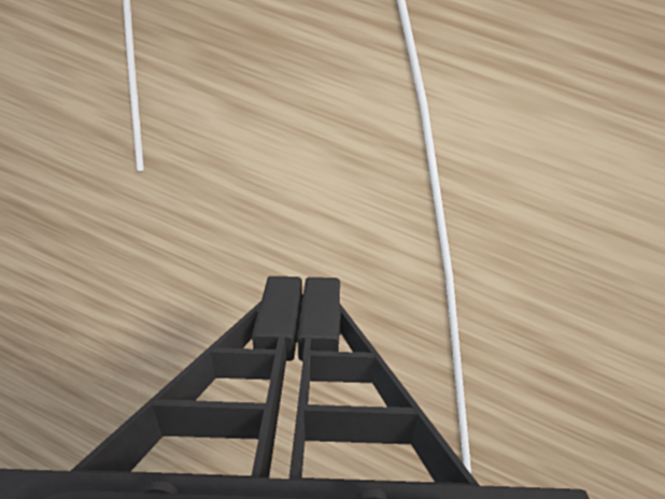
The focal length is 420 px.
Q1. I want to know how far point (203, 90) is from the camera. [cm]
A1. 23.5 centimeters or so.

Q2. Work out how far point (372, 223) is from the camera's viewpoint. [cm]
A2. It's roughly 22.6 centimeters from the lens.

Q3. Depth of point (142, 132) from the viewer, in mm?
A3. 245 millimeters, roughly.

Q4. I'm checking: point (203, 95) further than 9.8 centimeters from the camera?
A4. Yes.

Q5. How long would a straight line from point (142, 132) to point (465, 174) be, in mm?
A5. About 185 millimeters.

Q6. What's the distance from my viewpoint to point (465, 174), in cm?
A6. Estimated at 21.4 centimeters.

